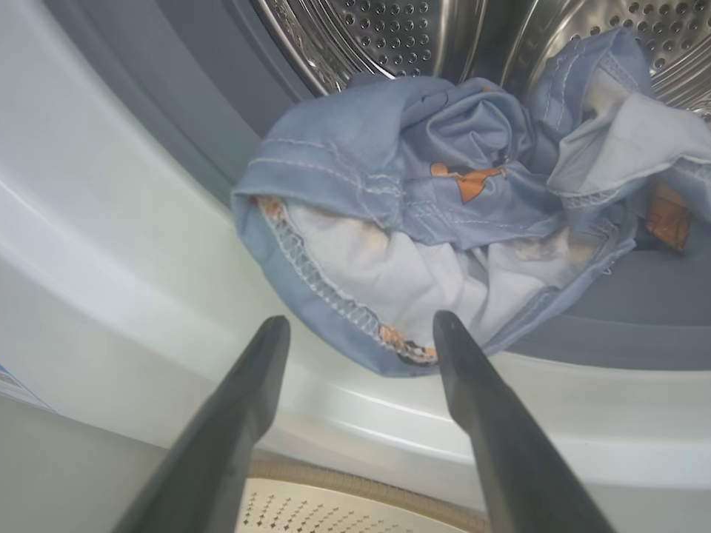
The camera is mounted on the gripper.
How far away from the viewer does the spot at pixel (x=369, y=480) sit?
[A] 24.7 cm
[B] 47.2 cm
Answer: A
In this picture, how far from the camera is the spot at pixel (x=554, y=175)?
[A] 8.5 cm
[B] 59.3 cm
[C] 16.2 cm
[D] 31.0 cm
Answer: C
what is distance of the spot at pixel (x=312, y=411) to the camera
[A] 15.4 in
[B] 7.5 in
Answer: B
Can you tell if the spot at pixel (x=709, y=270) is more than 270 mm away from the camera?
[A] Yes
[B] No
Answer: B
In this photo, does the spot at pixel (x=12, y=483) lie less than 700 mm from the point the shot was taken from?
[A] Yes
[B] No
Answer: A
